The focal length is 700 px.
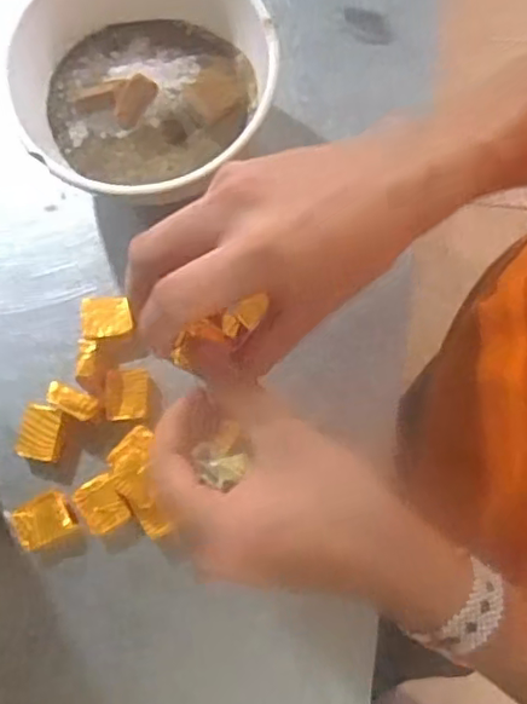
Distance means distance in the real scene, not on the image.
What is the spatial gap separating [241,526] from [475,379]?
252 mm

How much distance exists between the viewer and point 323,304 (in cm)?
30.1

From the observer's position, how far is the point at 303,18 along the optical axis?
47.8cm

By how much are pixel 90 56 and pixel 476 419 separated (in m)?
0.34

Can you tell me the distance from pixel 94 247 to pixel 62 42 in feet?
0.40

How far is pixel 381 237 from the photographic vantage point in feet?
0.98

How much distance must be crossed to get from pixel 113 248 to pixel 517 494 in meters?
0.29

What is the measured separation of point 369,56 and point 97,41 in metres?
0.17

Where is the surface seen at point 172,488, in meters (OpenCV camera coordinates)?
(-0.038, 0.056, 0.289)

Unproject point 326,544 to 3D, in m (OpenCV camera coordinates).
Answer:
(0.026, 0.078, 0.280)

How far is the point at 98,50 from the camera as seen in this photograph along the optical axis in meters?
0.44

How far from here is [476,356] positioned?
1.557 ft

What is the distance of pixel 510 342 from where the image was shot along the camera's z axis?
43.7cm

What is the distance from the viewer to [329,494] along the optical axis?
285 millimetres

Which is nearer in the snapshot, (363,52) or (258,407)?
(258,407)

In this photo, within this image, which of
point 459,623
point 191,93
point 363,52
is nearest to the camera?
point 459,623

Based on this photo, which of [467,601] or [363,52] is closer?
[467,601]

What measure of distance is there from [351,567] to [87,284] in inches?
10.15

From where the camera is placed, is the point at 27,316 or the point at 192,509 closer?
the point at 192,509

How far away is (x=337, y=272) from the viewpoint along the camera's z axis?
0.29 meters

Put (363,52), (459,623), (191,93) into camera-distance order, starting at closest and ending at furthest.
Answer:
(459,623), (191,93), (363,52)

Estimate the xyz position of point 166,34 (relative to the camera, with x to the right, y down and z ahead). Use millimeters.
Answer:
(-60, -196, 448)

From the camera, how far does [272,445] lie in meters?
0.29
